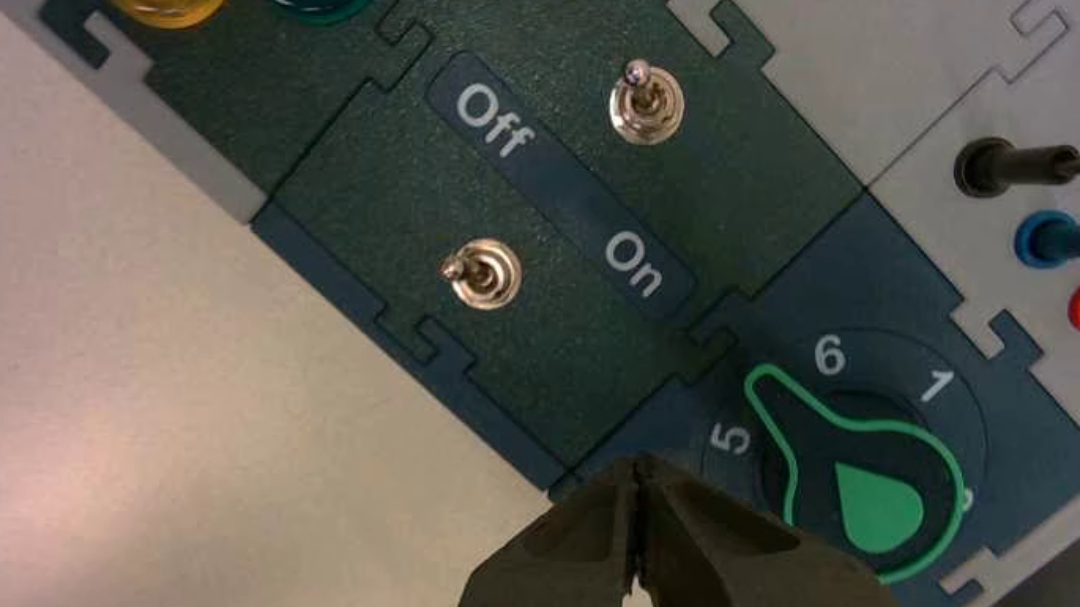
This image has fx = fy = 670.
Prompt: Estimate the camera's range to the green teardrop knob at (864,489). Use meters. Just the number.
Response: 0.152

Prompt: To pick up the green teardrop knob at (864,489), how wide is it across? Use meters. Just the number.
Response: 0.020

